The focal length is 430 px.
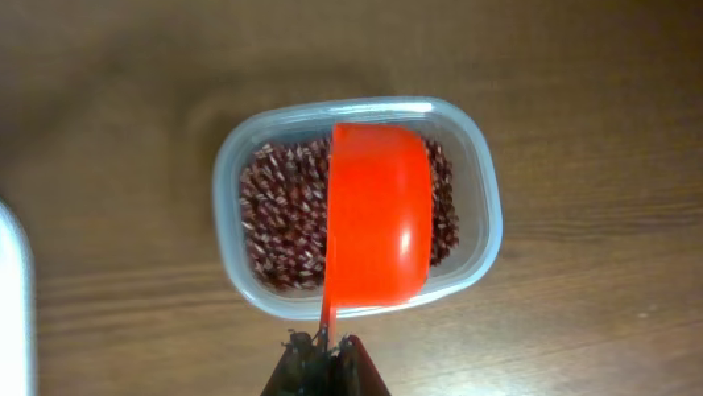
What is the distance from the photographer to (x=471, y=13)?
1.171 ft

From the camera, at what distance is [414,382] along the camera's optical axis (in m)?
0.306

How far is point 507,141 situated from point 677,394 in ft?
0.780

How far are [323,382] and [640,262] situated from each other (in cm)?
36.6

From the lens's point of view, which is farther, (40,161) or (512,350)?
(512,350)

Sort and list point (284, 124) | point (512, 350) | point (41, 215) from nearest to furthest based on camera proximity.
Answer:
point (284, 124), point (41, 215), point (512, 350)

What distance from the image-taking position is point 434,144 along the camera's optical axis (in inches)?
10.96

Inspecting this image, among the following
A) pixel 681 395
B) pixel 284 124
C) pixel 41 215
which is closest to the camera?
pixel 284 124

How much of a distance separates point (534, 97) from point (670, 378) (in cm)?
24.6

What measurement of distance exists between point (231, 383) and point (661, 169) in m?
0.383

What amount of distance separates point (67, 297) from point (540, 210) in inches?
13.61

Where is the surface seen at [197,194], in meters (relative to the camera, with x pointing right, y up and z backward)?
(-0.108, 0.002, -0.294)

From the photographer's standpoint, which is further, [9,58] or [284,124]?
[9,58]

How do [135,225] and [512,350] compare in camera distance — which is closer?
[135,225]

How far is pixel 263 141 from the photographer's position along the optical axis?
0.247 m

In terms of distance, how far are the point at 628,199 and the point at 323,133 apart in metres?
0.268

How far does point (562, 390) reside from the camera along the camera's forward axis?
326 mm

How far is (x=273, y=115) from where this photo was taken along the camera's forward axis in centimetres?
23.7

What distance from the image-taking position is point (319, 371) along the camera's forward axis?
78 mm

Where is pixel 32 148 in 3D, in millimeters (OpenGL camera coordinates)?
(-216, 33, -278)

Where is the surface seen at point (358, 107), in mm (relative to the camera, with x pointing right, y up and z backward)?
(4, 52, -246)

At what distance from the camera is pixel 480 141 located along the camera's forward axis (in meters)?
0.258

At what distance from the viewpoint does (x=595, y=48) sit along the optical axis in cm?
37.6
